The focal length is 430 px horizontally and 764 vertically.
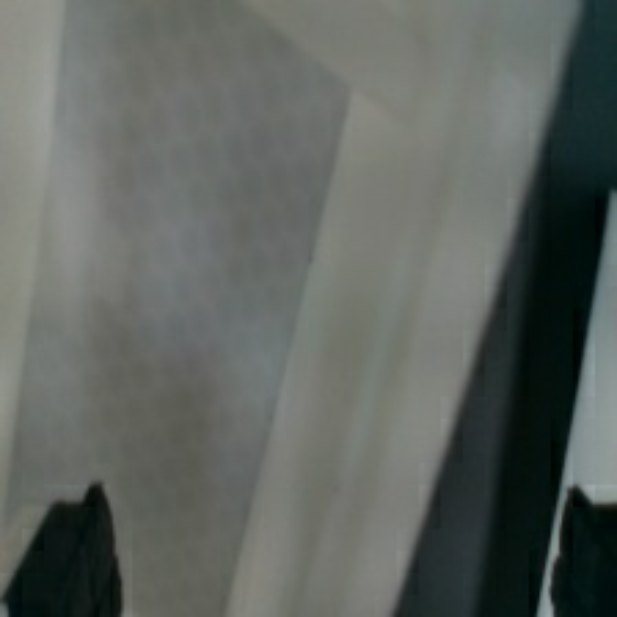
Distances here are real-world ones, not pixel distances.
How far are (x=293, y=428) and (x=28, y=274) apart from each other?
0.071 meters

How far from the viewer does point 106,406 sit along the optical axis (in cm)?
11.6

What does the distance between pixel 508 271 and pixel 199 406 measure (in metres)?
0.085

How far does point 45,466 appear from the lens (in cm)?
11.9

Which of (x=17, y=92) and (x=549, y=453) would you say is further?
(x=549, y=453)

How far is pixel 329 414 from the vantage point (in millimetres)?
122

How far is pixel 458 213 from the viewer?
11.2cm

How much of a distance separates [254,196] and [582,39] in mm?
82

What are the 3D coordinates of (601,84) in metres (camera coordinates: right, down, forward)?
(0.072, -0.031, 0.108)

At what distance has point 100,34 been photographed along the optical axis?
99 mm

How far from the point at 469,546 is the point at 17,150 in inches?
5.38

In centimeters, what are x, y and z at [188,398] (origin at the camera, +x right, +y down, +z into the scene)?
(-3.3, 1.4, 11.7)

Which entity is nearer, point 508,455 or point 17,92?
point 17,92

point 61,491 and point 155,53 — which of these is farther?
point 61,491

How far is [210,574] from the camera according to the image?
0.422 feet

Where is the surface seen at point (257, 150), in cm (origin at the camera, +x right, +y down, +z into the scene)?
(-1.3, -2.1, 10.5)

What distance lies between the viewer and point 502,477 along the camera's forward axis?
129 millimetres

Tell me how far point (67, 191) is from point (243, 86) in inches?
1.77

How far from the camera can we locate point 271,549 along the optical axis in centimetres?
12.9

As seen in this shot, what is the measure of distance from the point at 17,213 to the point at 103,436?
0.038 meters

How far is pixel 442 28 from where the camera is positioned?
0.338 feet
